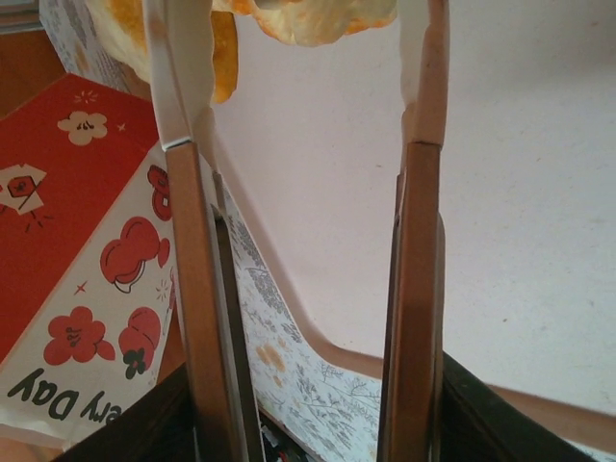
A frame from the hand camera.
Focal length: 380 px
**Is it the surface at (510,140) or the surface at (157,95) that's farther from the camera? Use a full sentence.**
Of the two, the surface at (510,140) and the surface at (157,95), the farther is the surface at (510,140).

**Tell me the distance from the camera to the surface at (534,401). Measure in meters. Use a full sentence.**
The camera sees the surface at (534,401) at a depth of 0.171 metres.

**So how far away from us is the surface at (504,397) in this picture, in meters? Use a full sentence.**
The distance from the camera to the surface at (504,397) is 0.183 metres.

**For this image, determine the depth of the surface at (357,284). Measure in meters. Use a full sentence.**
From the lens, the surface at (357,284) is about 0.241 metres away.

